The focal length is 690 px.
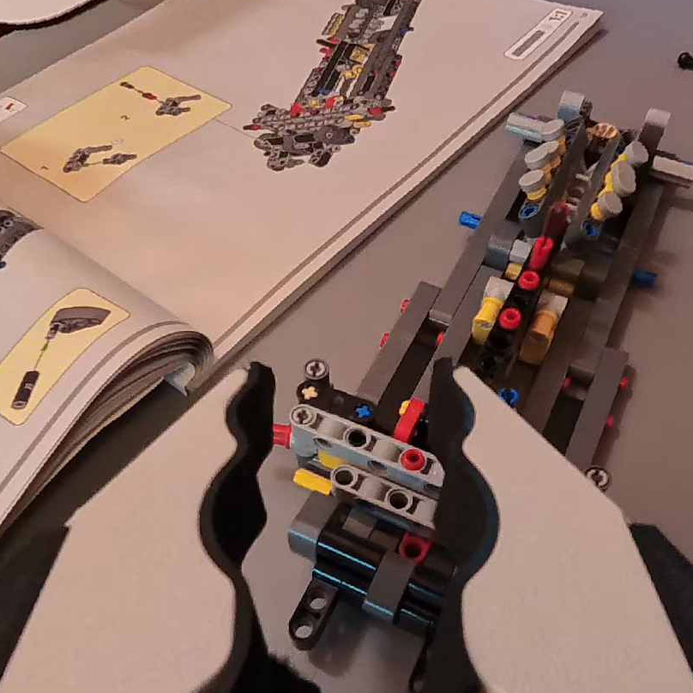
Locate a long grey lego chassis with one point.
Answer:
(561, 256)

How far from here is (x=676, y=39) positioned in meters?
0.347

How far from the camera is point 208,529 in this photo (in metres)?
0.091

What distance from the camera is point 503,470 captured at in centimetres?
10.3

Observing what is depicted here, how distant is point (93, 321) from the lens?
210mm

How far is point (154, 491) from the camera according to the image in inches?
3.88

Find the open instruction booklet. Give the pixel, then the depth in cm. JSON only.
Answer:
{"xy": [159, 166], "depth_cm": 30.0}

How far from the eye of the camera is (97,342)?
204 mm

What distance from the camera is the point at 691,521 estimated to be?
0.186 metres

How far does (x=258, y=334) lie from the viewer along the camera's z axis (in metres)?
0.243
